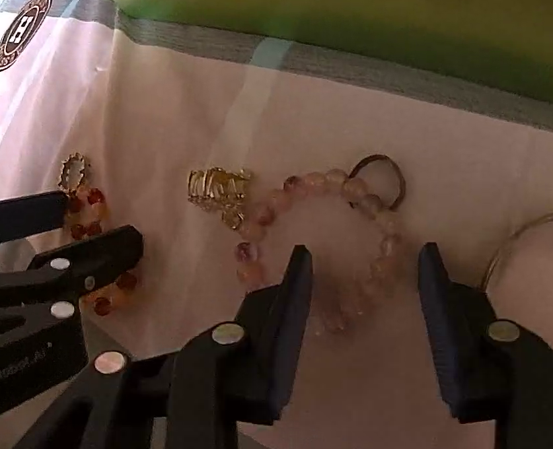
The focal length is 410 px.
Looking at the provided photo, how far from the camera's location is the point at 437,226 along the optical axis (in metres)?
0.12

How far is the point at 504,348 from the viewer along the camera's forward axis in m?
0.07

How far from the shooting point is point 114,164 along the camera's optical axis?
181 millimetres

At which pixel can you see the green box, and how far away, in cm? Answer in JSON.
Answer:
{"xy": [439, 14], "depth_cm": 9.8}

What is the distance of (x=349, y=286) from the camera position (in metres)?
0.13

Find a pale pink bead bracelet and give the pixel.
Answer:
(353, 244)

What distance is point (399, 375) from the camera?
0.383ft

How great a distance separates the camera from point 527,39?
0.09 m

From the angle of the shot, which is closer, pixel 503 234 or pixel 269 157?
pixel 503 234

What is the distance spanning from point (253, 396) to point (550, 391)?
54 millimetres

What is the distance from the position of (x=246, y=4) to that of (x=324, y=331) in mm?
124

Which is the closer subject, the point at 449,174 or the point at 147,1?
the point at 449,174

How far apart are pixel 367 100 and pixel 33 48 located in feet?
0.89

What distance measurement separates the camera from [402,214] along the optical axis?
0.13m

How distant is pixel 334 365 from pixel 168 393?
0.210 feet

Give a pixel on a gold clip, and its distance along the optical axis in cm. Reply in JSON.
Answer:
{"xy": [217, 189], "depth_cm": 15.3}

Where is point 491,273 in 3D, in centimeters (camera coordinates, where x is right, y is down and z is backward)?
(6.3, 1.7, -11.0)

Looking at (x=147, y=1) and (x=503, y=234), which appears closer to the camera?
(x=503, y=234)

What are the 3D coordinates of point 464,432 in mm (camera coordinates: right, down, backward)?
(53, 68, -105)

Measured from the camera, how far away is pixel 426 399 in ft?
0.37

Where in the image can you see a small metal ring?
(380, 178)
